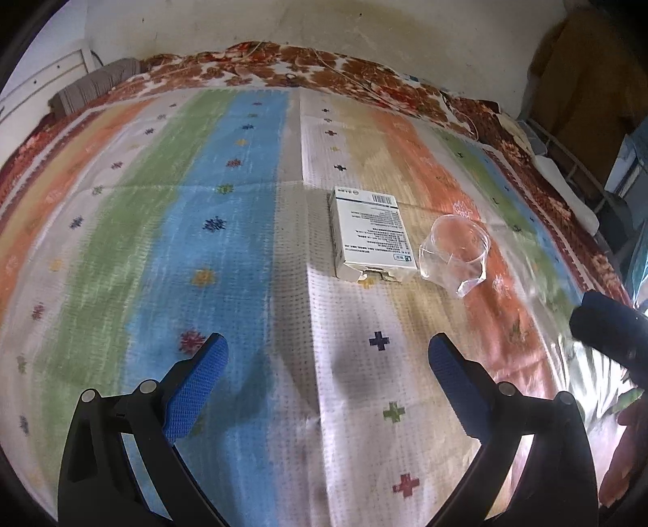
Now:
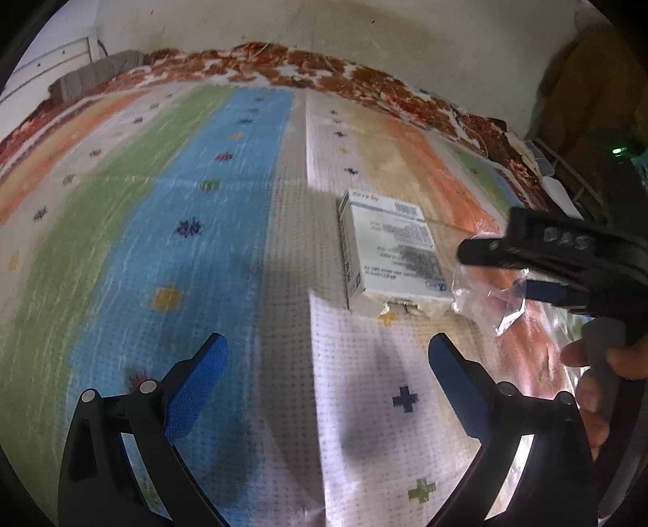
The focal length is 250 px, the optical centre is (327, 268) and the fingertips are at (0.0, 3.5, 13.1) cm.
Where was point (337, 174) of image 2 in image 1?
[329, 172]
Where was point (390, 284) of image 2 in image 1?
[365, 257]
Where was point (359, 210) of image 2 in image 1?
[343, 203]
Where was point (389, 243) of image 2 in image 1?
[365, 226]
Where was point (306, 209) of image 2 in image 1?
[303, 204]
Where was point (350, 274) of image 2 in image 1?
[337, 251]
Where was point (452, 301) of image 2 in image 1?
[417, 269]
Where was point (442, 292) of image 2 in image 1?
[408, 262]
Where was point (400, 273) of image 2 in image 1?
[373, 249]
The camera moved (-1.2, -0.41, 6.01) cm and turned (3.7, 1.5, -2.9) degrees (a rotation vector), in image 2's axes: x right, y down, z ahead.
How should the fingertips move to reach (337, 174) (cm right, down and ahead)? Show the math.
Same point in image 1: (329, 172)
Lens distortion: too large to triangulate
Depth ≈ 25.3 cm
Right of the camera ≈ 1.1 cm
Down from the camera ≈ -10.0 cm
From the fingertips = (right, down, depth) − fingertips = (1.1, -10.0, 25.3) − (0.0, 3.5, 13.1) = (1.1, -13.5, 12.2) cm
Would closing now pinch that exact spot? no
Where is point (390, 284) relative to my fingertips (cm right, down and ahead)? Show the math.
Same point in image 1: (365, 257)
Lens distortion: small
With the camera's turn undone = (365, 257) rotated by (-3.7, -1.5, 2.9) degrees = (358, 275)
Parallax in x = 358 − 390 = -32 px
Pixels from centre = 358 − 327 = 31 px
Depth = (focal length × move right − pixels from centre × move ahead) ÷ parallax = (250 × (-1.2) − 31 × 6.01) ÷ (-32) = (-300 − 186.31) ÷ (-32) = -486.31 ÷ (-32) = 15.2 cm
Right of the camera = (x − centre x) × depth ÷ focal length = (390 − 327) × 15.2 ÷ 250 = 3.8 cm
Down from the camera = (y − centre y) × depth ÷ focal length = (284 − 268) × 15.2 ÷ 250 = 1.0 cm
From the fingertips = (right, down, depth) − fingertips = (3.8, 1.0, 15.2) − (0.0, 3.5, 13.1) = (3.8, -2.5, 2.1) cm
Would closing now pinch that exact spot? no
